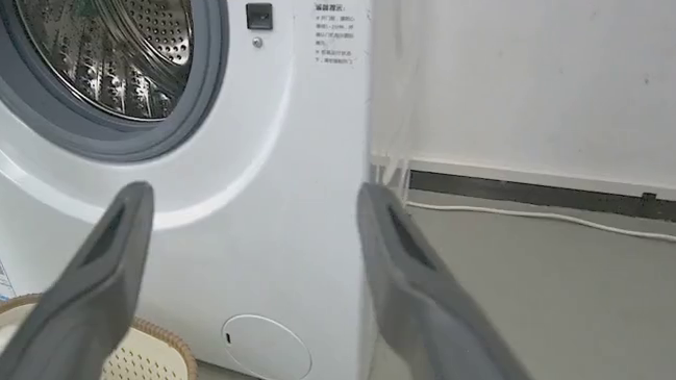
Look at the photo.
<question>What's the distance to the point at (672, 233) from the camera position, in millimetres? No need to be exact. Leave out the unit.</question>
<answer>962</answer>
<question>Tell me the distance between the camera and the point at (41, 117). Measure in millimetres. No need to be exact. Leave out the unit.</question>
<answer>546</answer>
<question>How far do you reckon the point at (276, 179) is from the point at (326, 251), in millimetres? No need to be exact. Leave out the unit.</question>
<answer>88</answer>
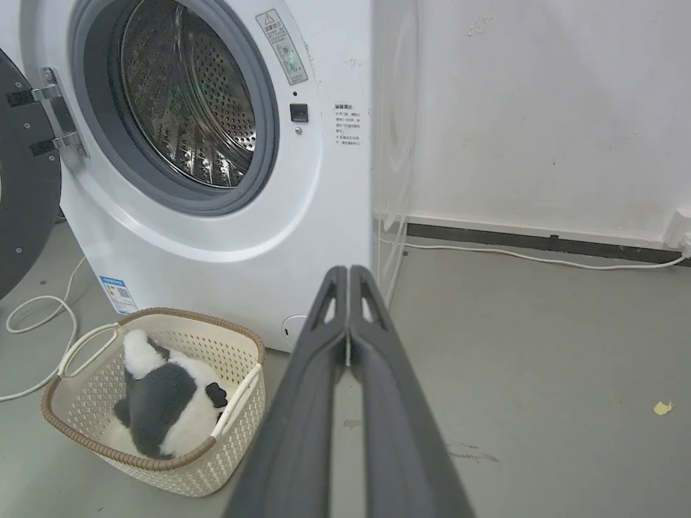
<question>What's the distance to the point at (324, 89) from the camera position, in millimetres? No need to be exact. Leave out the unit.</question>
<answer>397</answer>
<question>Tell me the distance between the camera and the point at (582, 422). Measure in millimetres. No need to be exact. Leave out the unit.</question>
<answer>591</answer>
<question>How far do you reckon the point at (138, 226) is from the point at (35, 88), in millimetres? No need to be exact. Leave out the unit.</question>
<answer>253</answer>
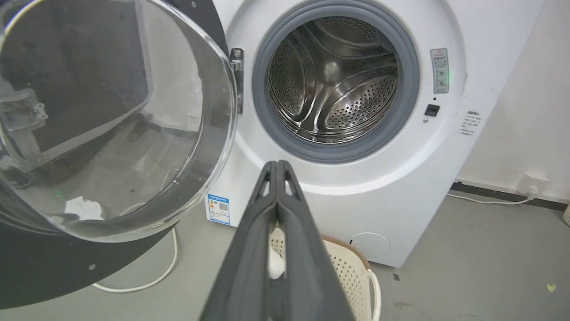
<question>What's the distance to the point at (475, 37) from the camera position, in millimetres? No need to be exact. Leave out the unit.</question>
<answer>337</answer>
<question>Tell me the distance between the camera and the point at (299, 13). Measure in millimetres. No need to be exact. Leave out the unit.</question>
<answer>401</answer>
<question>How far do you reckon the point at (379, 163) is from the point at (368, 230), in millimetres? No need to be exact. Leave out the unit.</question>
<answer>195</answer>
